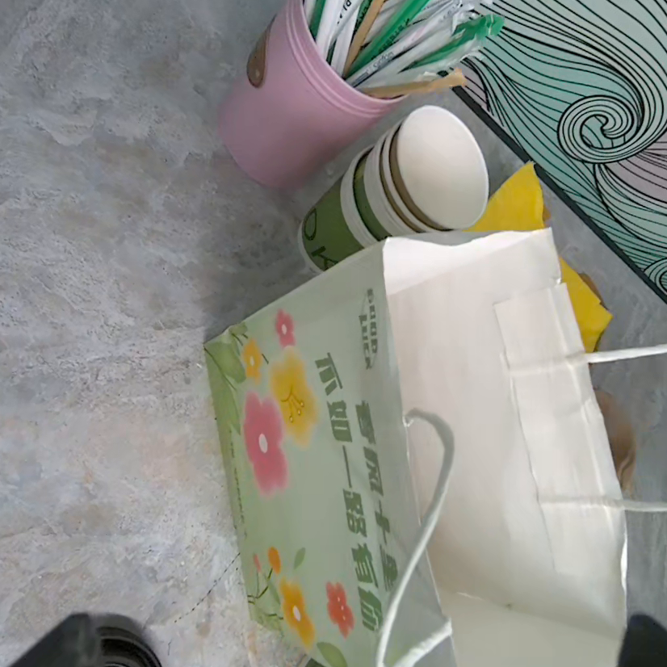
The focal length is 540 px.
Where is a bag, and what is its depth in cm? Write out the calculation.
Location: (341, 376)
Opposite edges: (328, 666), (568, 297)
Span in pixels = √((568 - 328)² + (666 - 297)²) = 440 px
Physical span ≈ 23.8 cm
Distance from the camera = focal length × physical span / span in pixels = 540 × 23.8 / 440 = 29.2 cm
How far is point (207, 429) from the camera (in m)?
0.43
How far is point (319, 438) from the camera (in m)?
0.30
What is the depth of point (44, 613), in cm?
35.5
